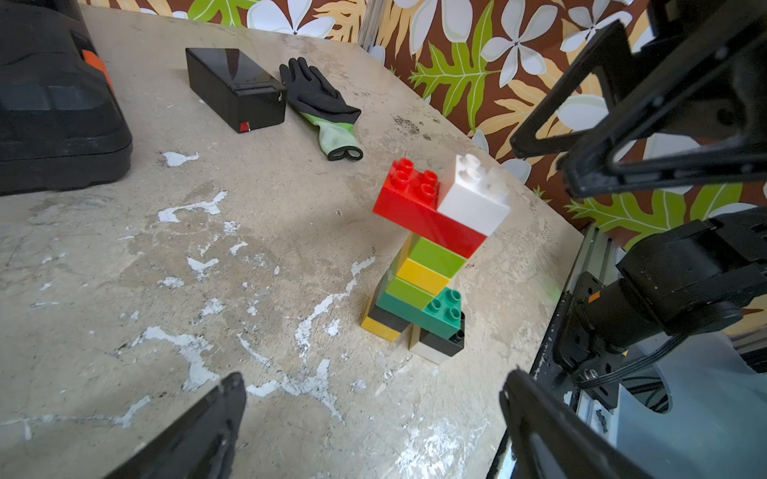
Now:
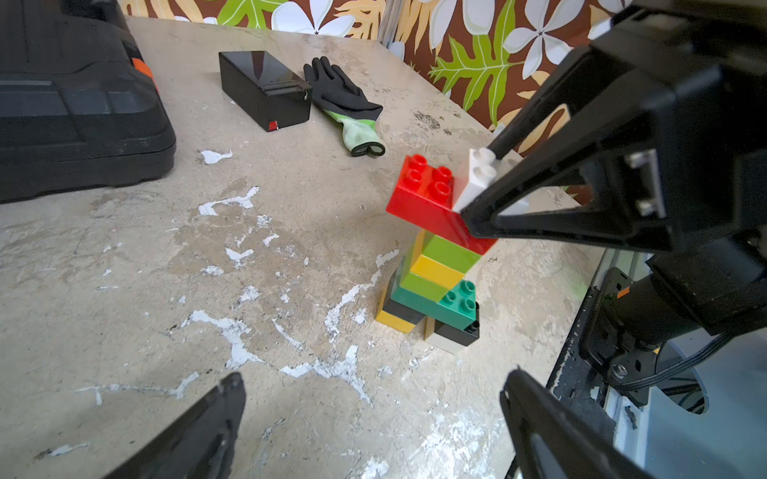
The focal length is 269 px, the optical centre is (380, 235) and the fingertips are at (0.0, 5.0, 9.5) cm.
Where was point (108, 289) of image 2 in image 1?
[45, 306]
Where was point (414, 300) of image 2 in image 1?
[399, 307]
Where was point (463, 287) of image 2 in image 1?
[449, 296]
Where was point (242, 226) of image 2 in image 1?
[207, 233]
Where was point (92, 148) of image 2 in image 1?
[29, 148]
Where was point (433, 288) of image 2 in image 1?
[418, 295]
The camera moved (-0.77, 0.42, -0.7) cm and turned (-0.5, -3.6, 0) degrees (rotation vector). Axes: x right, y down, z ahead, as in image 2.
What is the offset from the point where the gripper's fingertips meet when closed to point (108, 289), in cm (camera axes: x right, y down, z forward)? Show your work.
In image 1: (45, 306)
Lens distortion: small
Without the rotation = (45, 306) rotated by (0.5, 3.6, 0) degrees = (86, 299)
Parallax in x = 86 − 108 = -22 px
Pixels from centre = 86 − 380 = -294 px
Depth = (focal length × move right − pixels from centre × move ahead) ÷ parallax = (269 × (-0.77) − (-294) × (-0.7)) ÷ (-22) = (-207.13 − 205.8) ÷ (-22) = -412.93 ÷ (-22) = 18.8 cm
Right of the camera ≈ -19.1 cm
Down from the camera ≈ 3.6 cm
From the fingertips = (right, down, depth) − fingertips = (-19.1, 3.6, 18.8) − (0.0, 5.0, 9.5) = (-19.1, -1.4, 9.3) cm
Between the fingers? no
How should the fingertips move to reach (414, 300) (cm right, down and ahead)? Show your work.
In image 1: (399, 307)
Lens distortion: small
Without the rotation = (399, 307) rotated by (0.5, 3.6, 0) degrees = (416, 305)
Parallax in y = 305 − 300 = 5 px, too small to triangulate
Depth ≈ 20.6 cm
Right of the camera ≈ 2.6 cm
Down from the camera ≈ 4.7 cm
From the fingertips = (right, down, depth) − fingertips = (2.6, 4.7, 20.6) − (0.0, 5.0, 9.5) = (2.6, -0.3, 11.1) cm
Between the fingers? no
